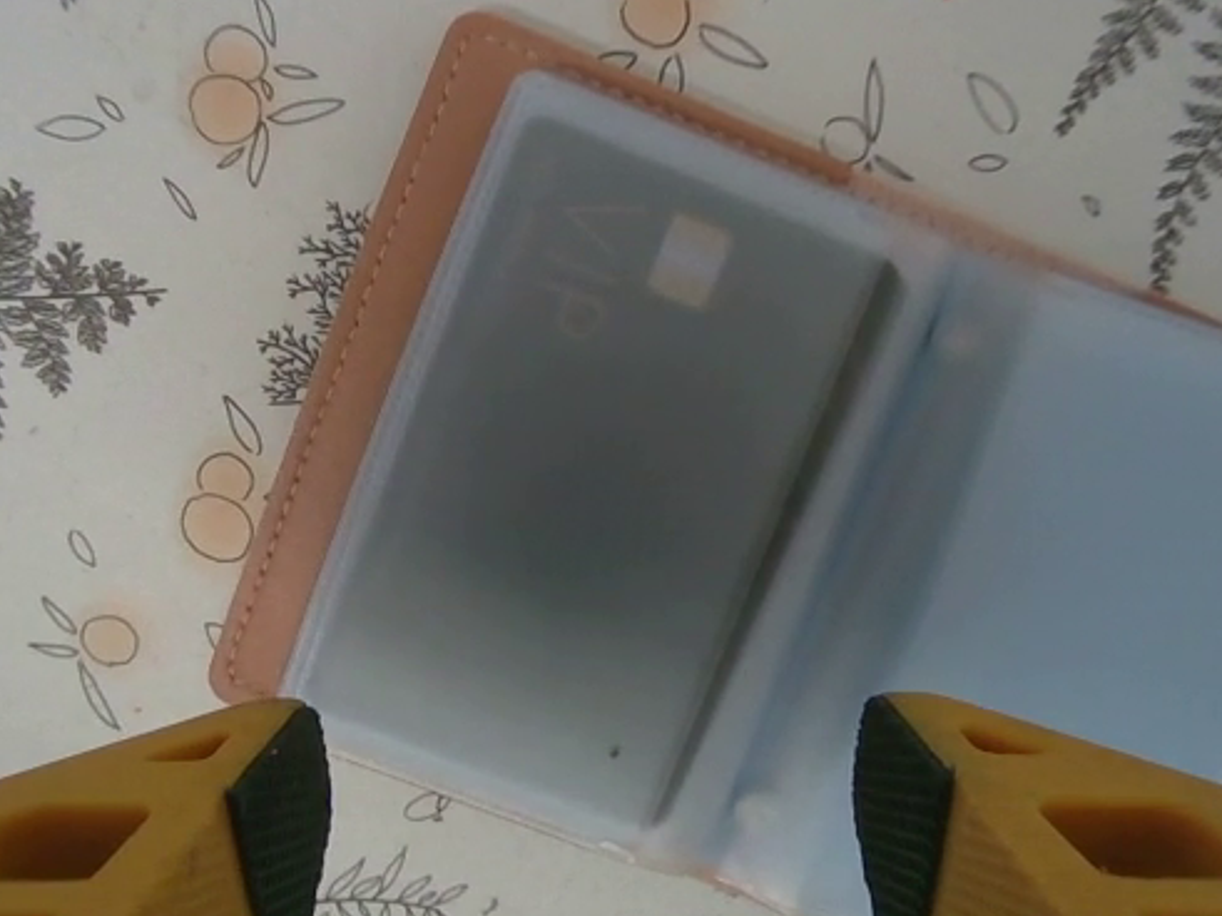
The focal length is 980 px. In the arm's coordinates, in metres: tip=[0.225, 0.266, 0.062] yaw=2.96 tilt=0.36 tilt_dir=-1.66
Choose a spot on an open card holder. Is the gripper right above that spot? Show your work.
Open card holder: at (384, 367)
Where the gripper would land: (603, 606)
Error right in the picture ≈ -0.029 m
Error up in the picture ≈ 0.033 m
Picture right, in the arm's axes = (cos(yaw), sin(yaw)) = (cos(2.96), sin(2.96)) = (-0.984, 0.181)
Picture up, in the arm's axes = (-sin(yaw), cos(yaw)) = (-0.181, -0.984)
Move = error right × picture right + error up × picture up = -0.029 × (-0.984, 0.181) + 0.033 × (-0.181, -0.984) = (0.023, -0.038) m
Target = tip + move = (0.225, 0.266) + (0.023, -0.038) = (0.248, 0.228) m
Length of the move = √(0.023² + (-0.038)²) = 0.044 m
Lined up (within 0.02 m)? 0.044 ≥ 0.02, so no
